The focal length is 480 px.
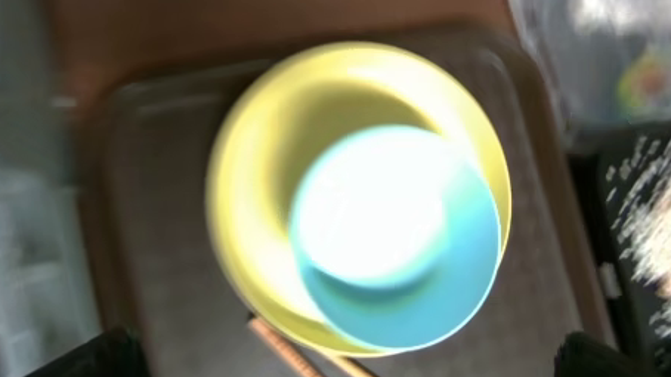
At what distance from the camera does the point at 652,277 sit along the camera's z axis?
1.149ft

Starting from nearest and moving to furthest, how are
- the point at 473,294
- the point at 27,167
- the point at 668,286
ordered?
the point at 27,167
the point at 473,294
the point at 668,286

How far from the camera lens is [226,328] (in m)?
0.282

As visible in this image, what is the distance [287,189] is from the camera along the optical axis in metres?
0.292

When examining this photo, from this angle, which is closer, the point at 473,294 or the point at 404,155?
the point at 473,294

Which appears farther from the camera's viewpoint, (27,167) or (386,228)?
(386,228)

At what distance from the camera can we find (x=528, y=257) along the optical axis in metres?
0.329

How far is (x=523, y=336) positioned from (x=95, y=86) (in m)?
0.315

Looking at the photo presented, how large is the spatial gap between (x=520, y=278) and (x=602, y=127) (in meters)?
0.125

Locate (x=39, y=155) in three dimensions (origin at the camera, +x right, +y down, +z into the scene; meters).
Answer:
(-0.135, -0.015, 0.222)

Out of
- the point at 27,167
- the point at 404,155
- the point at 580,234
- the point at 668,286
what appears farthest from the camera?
the point at 668,286

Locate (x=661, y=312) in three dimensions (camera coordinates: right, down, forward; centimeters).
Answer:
(24.4, 9.3, 35.0)

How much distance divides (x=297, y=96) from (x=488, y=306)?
0.611ft

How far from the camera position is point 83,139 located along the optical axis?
27.2 cm

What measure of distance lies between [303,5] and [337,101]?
7.0cm

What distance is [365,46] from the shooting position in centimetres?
29.5

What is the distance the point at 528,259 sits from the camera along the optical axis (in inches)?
12.95

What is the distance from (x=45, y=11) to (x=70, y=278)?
0.527 ft

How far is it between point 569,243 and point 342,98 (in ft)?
0.618

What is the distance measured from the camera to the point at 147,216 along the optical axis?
0.277 meters

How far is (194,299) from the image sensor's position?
279mm

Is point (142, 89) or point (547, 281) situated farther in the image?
point (547, 281)

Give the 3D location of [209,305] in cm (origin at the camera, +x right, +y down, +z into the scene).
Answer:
(-7.3, 6.7, 28.0)
